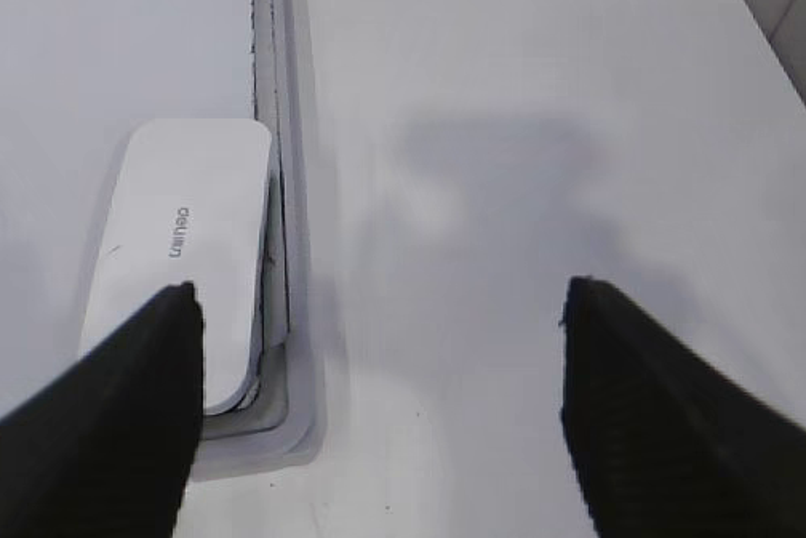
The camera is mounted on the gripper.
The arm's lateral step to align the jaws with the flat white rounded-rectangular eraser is 0.076 m left.
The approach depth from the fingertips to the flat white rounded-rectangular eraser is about 0.177 m.
